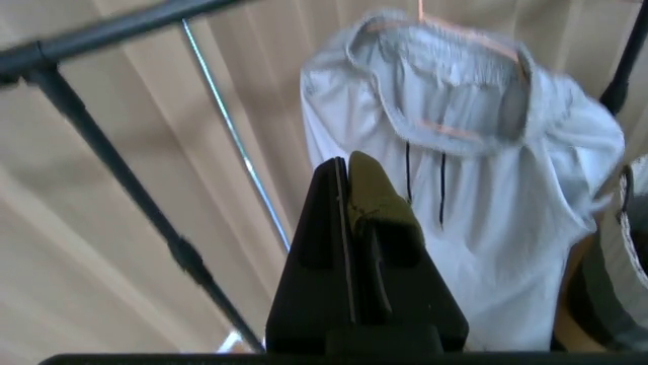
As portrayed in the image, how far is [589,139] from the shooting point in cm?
32.1

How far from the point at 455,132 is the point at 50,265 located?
3.034ft

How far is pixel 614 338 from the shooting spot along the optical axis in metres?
0.87

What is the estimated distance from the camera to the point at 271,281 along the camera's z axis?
1.05m

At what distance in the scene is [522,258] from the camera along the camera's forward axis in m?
0.45

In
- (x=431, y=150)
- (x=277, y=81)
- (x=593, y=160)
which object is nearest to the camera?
(x=593, y=160)

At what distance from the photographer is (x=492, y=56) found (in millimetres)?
348

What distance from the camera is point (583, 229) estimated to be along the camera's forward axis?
1.174ft

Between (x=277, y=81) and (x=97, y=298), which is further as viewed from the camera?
(x=97, y=298)

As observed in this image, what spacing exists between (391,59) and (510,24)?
0.45 meters

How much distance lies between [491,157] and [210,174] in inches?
22.81

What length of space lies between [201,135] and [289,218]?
0.983 feet

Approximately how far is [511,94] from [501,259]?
24.9cm

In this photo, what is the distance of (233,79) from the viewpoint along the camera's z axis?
0.60 m

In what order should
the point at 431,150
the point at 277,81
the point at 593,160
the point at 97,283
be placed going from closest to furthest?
1. the point at 593,160
2. the point at 431,150
3. the point at 277,81
4. the point at 97,283

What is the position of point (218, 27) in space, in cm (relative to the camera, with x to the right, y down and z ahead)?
(-17.1, -25.5, 54.3)

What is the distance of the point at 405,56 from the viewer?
414mm

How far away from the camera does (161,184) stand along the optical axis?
0.69 metres

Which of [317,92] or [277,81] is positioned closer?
[317,92]

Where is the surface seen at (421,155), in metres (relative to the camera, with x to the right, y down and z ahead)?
(0.140, -0.038, 0.462)

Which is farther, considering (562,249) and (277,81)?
(277,81)

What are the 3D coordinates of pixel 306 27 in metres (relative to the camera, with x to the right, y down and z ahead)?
(-0.028, -0.282, 0.602)

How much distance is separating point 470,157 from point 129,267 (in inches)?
31.33
